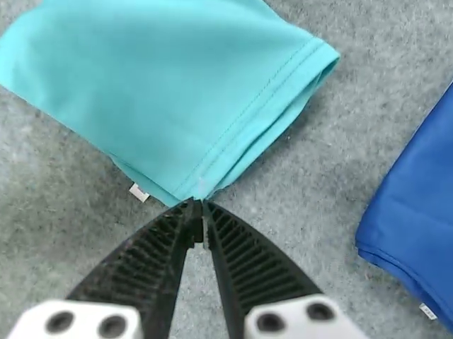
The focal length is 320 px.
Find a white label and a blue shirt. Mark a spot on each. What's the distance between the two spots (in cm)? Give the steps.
White label: pixel (138, 191), depth ≈ 23.6 cm
Blue shirt: pixel (417, 212), depth ≈ 21.8 cm
Difference in the image plane ≈ 19.4 cm
Depth difference = 23.6 - 21.8 = 1.8 cm
Straight-line distance = √(difference in the image plane² + depth difference²) = √(19.4² + 1.8²) = 19.5 cm
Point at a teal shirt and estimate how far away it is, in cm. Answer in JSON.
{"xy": [178, 92], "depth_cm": 21.4}
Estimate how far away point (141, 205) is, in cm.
23.7
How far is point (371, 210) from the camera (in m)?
0.223
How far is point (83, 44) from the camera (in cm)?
20.3
